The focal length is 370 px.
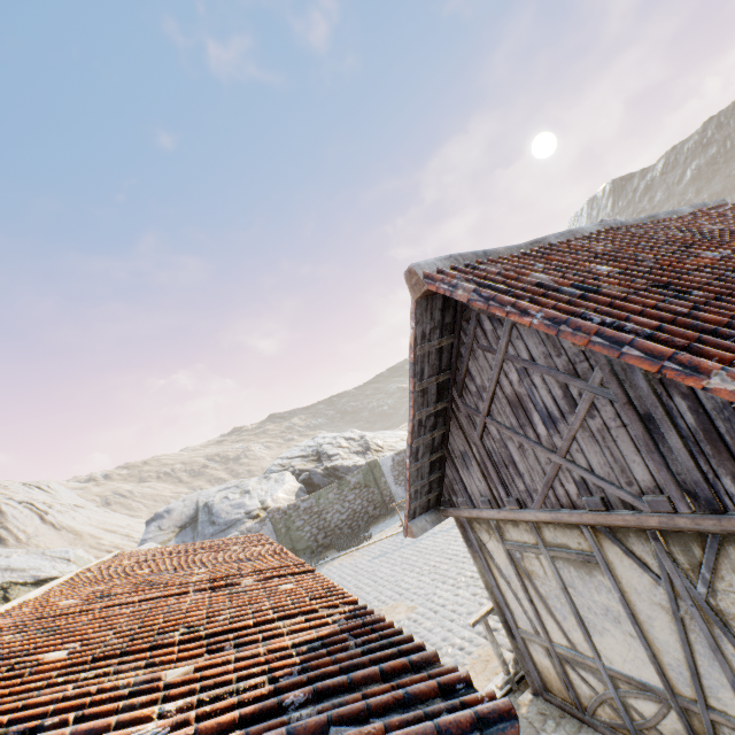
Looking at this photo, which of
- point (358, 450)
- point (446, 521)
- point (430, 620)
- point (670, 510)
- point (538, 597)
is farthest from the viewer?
point (358, 450)

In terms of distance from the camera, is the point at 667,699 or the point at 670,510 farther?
the point at 667,699

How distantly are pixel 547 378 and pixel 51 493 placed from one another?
288ft

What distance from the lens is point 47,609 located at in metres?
4.88

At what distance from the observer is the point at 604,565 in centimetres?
393

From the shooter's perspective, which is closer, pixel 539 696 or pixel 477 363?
pixel 477 363

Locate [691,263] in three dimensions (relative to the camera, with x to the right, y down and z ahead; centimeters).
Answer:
(324, -104, 367)

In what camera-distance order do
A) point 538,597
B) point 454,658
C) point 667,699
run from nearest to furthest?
point 667,699, point 538,597, point 454,658

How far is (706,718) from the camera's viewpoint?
11.4ft

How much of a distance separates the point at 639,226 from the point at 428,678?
619 cm

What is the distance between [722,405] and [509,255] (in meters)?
2.53

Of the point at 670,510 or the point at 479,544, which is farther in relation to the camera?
the point at 479,544

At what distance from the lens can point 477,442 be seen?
186 inches

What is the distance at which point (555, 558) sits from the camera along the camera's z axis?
15.0 ft

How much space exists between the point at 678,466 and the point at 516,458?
1610 mm

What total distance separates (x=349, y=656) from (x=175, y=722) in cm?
114

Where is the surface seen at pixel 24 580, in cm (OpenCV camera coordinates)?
(-1302, 809, 1395)

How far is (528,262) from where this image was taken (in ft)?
13.0

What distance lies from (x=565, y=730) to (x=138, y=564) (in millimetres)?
8389

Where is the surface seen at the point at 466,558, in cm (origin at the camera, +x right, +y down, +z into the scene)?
(308, 593, 1139)

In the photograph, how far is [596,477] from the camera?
135 inches

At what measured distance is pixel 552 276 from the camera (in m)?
3.54

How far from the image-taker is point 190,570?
6836mm
